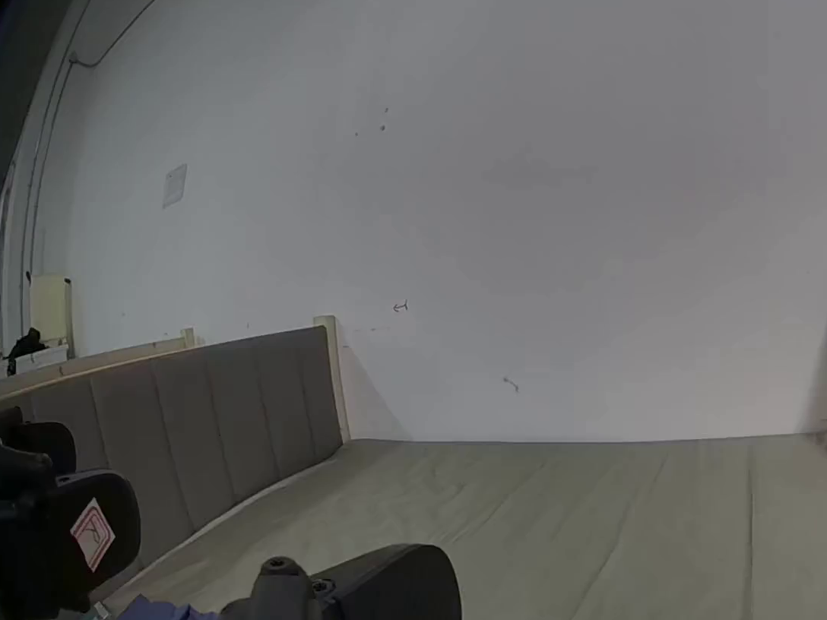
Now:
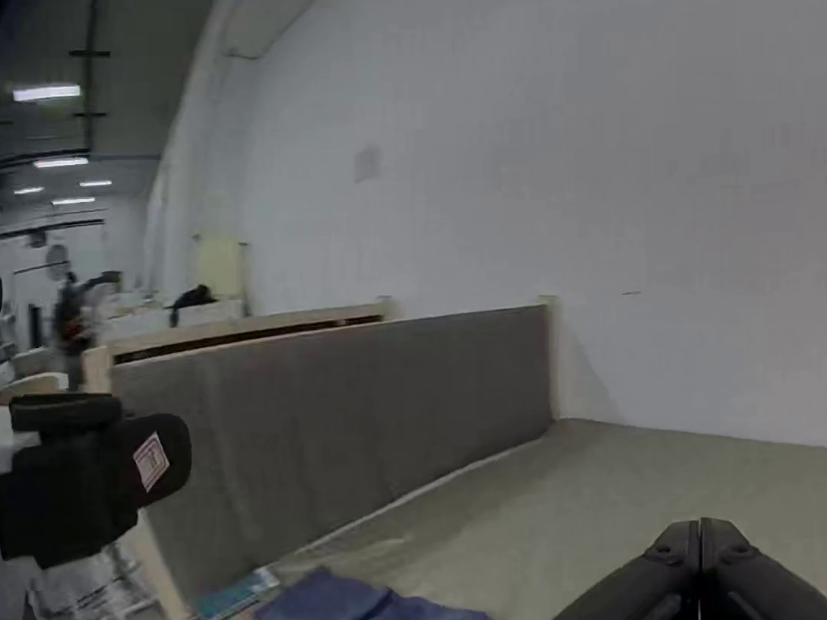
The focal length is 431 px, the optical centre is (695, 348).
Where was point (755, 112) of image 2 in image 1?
[514, 121]
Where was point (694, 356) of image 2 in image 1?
[463, 366]
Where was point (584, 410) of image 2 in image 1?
[370, 430]
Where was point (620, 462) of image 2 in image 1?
[396, 476]
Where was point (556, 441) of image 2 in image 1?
[342, 462]
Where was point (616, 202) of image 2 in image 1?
[385, 217]
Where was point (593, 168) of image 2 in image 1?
[366, 184]
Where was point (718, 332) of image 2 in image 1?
[482, 339]
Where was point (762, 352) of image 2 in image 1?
[525, 355]
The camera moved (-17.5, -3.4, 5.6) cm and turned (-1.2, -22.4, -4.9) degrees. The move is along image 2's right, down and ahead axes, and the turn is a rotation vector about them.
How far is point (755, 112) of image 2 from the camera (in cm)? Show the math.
Match in image 1: (514, 121)
Lens distortion: too large to triangulate
Estimated depth ≈ 102.0 cm
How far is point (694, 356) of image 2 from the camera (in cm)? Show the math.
Match in image 1: (463, 366)
Lens distortion: too large to triangulate
Estimated depth ≈ 117.5 cm
